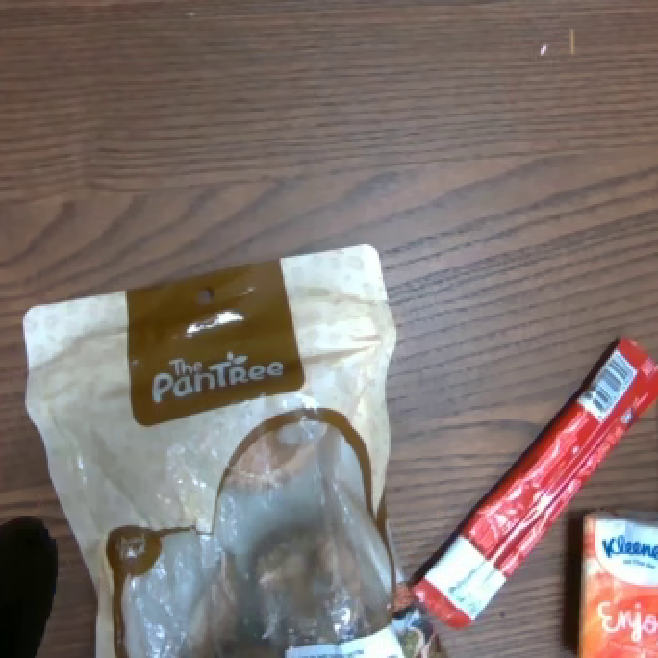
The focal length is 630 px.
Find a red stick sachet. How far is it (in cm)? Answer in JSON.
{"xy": [505, 526], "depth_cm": 28.6}
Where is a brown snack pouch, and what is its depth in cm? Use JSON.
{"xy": [206, 397], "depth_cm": 25.3}
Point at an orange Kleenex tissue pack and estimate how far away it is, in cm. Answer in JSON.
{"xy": [647, 587], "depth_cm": 26.7}
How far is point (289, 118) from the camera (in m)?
0.30
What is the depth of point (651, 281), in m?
0.32
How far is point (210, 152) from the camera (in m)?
0.29
